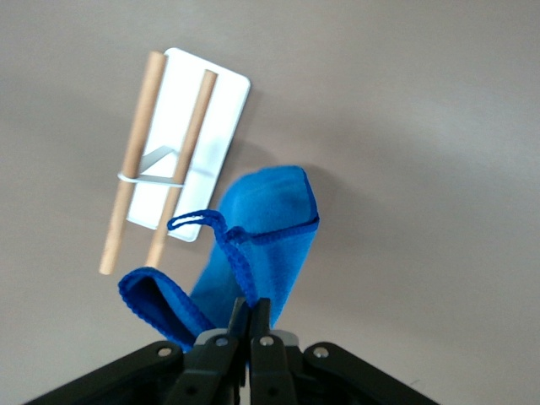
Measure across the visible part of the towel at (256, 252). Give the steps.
Real span ≈ 10.8 cm
Opposite edges: (144, 319), (318, 215)
Span in pixels = √((318 − 144)² + (319 − 215)²) = 203 px
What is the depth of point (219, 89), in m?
0.406
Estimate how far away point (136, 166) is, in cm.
31.6
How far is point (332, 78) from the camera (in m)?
0.405
